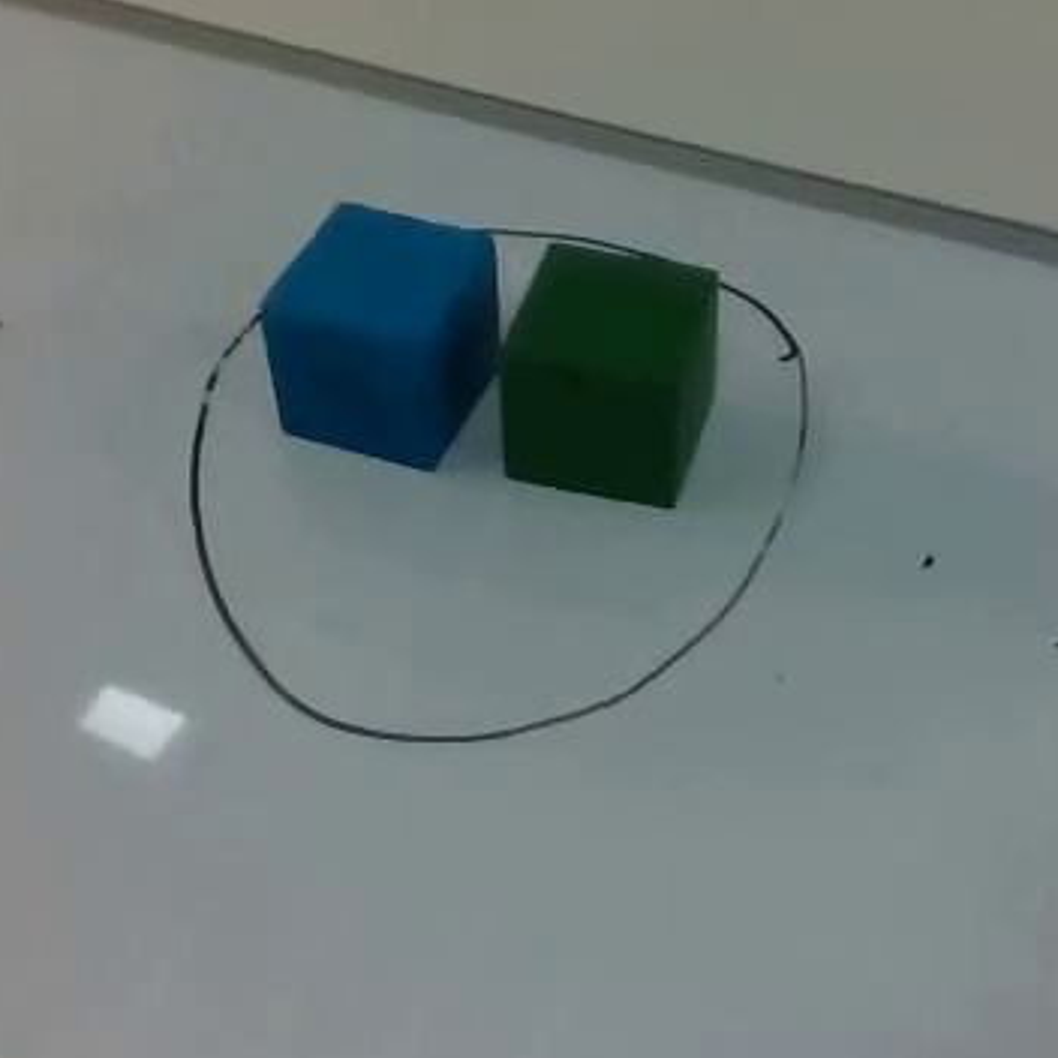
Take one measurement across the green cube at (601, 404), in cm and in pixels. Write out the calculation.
Physical size ≈ 6.5 cm
Opposite edges: (584, 490), (631, 257)
Size in the image = √((631 - 584)² + (490 - 257)²) = 238 px
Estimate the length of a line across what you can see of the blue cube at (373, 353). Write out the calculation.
Physical size ≈ 6.6 cm
Opposite edges: (352, 450), (404, 218)
Size in the image = √((404 - 352)² + (450 - 218)²) = 238 px
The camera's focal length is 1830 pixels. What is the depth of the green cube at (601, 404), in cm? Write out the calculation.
Distance from the camera = focal length · physical size / size in the image = 1830 · 6.5 / 238 = 50.0 cm
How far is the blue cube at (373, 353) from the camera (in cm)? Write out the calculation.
Distance from the camera = focal length · physical size / size in the image = 1830 · 6.6 / 238 = 50.7 cm
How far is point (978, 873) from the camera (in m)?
0.432
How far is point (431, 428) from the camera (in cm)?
50.7
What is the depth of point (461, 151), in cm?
62.5
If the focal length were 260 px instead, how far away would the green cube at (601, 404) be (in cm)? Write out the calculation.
Distance from the camera = focal length · physical size / size in the image = 260 · 6.5 / 238 = 7.1 cm
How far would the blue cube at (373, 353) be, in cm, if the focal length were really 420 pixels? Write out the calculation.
Distance from the camera = focal length · physical size / size in the image = 420 · 6.6 / 238 = 11.6 cm
